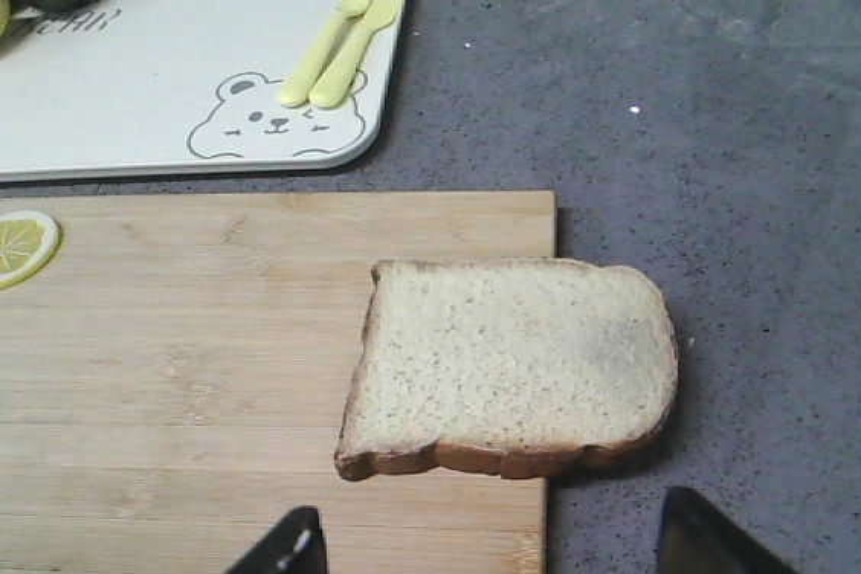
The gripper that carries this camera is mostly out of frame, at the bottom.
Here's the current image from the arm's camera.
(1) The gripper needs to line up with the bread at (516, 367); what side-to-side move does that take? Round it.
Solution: 0.01 m right.
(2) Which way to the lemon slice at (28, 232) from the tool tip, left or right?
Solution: Left.
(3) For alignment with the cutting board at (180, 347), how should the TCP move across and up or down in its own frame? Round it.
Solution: 0.15 m left and 0.06 m down.
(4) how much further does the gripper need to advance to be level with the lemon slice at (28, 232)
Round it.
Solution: 0.31 m.
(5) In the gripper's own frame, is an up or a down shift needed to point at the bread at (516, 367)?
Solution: Down.
